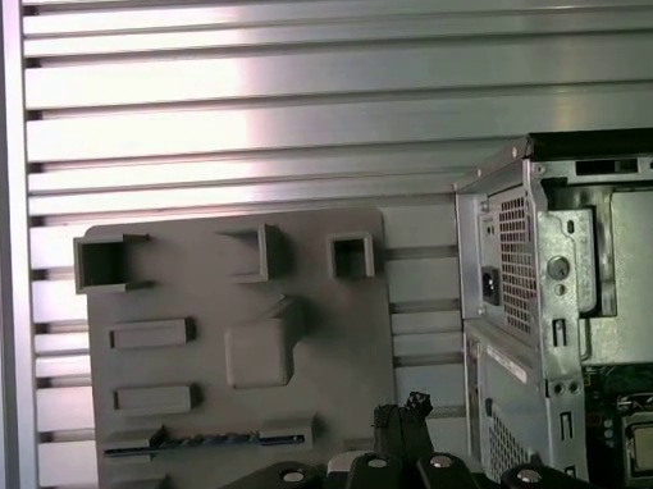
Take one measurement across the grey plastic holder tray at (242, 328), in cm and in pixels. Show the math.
Real size ≈ 21.6 cm
Opposite edges: (93, 372), (390, 349)
Size in the image = sqrt((390 - 93)^2 + (372 - 349)^2) = 298 px
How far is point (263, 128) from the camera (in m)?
0.377
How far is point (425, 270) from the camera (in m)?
0.378
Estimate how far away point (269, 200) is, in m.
0.376
